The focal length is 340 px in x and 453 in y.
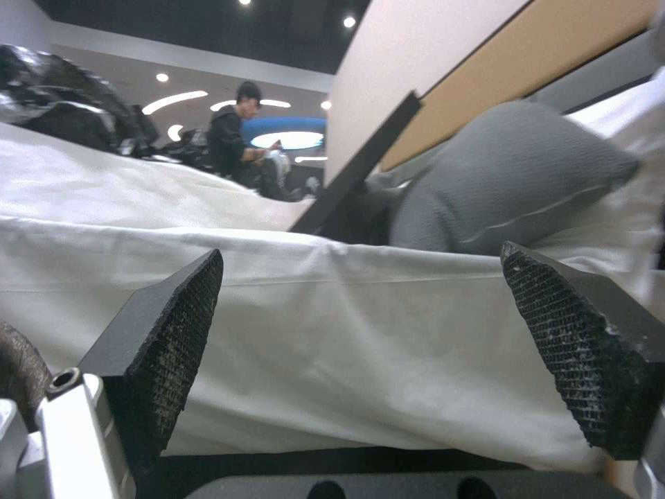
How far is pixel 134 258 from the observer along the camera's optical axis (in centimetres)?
37.2

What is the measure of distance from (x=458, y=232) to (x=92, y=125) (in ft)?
2.20

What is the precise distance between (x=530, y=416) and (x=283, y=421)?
32.9 centimetres

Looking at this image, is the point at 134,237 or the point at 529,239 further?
the point at 529,239

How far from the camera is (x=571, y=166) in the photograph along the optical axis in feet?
1.61

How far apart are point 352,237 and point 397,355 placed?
1.066 feet

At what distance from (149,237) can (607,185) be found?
62.1cm

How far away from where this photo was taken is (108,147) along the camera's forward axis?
2.132 ft

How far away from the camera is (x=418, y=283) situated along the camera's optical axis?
0.44 meters

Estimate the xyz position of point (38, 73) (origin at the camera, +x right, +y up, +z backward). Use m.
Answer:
(-0.588, 0.261, -0.662)

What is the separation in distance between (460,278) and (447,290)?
0.02 metres

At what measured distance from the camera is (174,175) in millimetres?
723

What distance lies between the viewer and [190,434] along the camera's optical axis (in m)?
0.40

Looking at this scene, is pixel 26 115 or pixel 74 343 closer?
pixel 74 343

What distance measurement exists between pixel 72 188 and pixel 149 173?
0.15 m

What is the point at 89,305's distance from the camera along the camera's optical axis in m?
0.36

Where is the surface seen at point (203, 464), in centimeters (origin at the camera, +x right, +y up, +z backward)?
(-16.4, -20.3, -41.8)

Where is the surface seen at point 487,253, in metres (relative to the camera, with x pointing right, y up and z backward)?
(0.245, -0.005, -0.533)

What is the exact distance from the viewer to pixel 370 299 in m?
0.42

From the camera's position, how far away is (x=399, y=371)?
0.41 m

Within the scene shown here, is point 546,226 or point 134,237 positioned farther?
point 546,226
